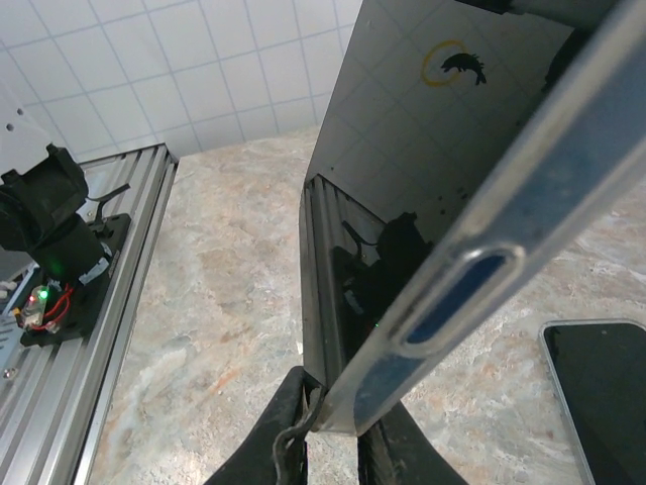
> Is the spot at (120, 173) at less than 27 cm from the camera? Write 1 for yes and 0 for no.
0
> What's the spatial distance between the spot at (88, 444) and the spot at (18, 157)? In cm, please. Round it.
25 cm.
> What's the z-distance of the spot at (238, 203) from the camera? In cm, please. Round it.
52 cm.
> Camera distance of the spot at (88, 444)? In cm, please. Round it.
30 cm.
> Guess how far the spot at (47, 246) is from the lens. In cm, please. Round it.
39 cm.
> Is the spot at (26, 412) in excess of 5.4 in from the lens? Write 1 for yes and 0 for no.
1
